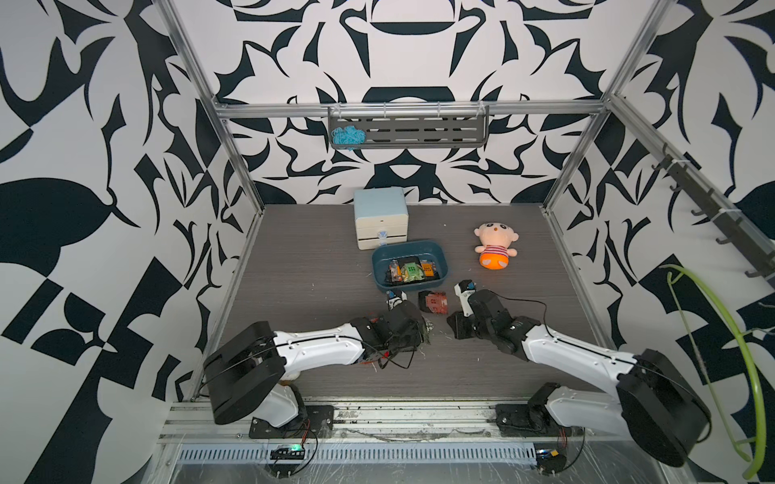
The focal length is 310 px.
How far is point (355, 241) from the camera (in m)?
1.052
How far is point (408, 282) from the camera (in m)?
0.973
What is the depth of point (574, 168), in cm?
109.5
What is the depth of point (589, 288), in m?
1.047
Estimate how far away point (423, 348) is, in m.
0.874
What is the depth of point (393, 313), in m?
0.649
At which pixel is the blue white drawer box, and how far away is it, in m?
(382, 213), 0.985 m
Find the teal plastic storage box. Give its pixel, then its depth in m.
(419, 248), 1.061 m
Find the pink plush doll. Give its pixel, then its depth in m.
(495, 238), 1.026 m
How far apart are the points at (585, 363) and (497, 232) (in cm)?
57.8
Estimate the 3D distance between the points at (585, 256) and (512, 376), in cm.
50.8
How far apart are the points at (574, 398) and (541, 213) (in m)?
0.785
